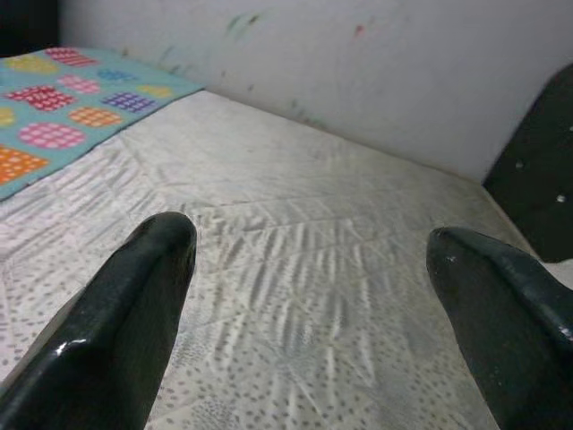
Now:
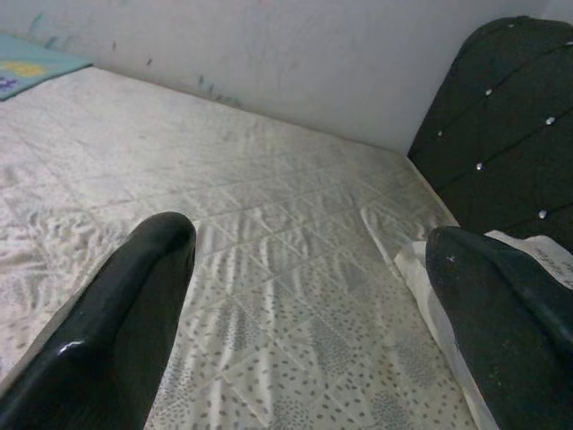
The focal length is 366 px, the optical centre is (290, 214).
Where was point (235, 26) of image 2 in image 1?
[330, 60]
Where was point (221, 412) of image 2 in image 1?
[335, 371]
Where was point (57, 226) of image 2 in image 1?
[199, 216]
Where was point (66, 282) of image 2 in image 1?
[212, 258]
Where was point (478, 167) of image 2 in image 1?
[559, 200]
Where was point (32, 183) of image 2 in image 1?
[177, 181]
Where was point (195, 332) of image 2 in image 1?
[309, 309]
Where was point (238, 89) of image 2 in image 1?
[326, 114]
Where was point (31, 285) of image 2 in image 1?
hidden
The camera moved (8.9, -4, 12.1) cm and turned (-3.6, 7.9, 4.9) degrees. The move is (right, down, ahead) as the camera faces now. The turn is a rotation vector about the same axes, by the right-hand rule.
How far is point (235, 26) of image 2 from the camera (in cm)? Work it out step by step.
Match in image 1: (330, 60)
Lens distortion: small
With the camera's turn undone = (330, 60) rotated by (3.6, -7.9, -4.9) degrees = (265, 32)
Disparity in x = 265 - 235 = 30 px
Pixels from centre = 265 - 290 = -25 px
Depth = (focal length × move right - pixels from centre × move ahead) / disparity = (366 × 8.9 - (-25) × 12.1) / 30 = (3257.4 - (-302.5)) / 30 = 3559.9 / 30 = 118.7 cm
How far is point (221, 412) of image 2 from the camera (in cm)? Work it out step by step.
Match in image 1: (335, 371)
Lens distortion: small
With the camera's turn undone = (335, 371) rotated by (3.6, -7.9, -4.9) degrees = (296, 341)
Disparity in x = 296 - 221 = 75 px
Pixels from centre = 296 - 290 = 6 px
Depth = (focal length × move right - pixels from centre × move ahead) / disparity = (366 × 8.9 - 6 × 12.1) / 75 = (3257.4 - 72.6) / 75 = 3184.8 / 75 = 42.5 cm
